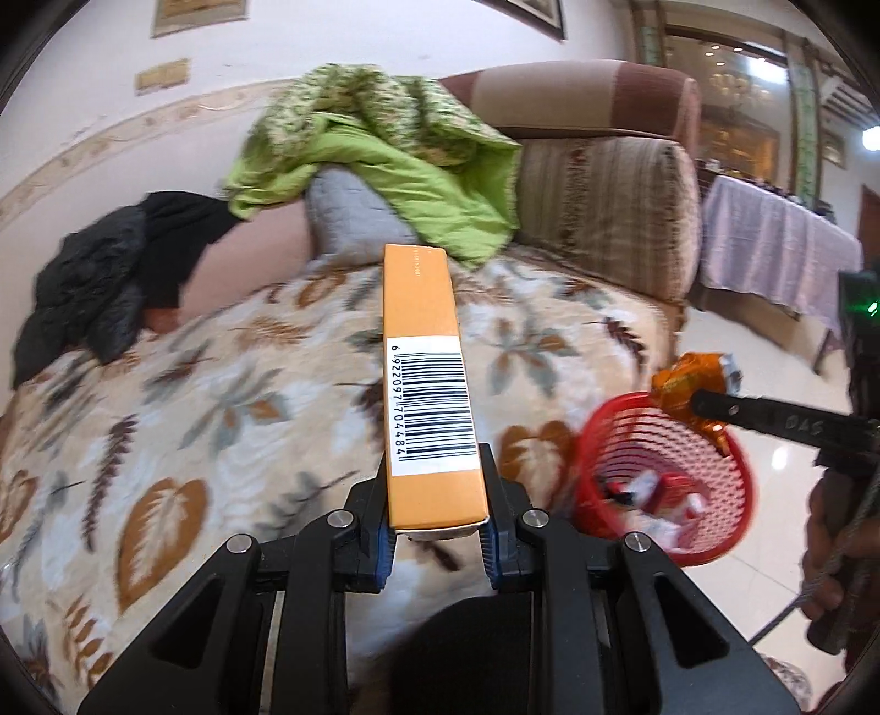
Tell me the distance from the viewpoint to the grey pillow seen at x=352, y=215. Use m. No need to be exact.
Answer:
0.69 metres
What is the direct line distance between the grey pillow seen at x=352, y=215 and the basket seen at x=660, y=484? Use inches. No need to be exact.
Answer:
30 inches
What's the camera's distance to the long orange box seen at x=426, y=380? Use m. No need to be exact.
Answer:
0.10 metres
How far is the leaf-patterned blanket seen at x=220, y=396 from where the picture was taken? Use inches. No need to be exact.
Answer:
15 inches
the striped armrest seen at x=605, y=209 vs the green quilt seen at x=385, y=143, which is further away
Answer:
The green quilt
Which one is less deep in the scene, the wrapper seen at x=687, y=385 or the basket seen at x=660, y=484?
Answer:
The wrapper
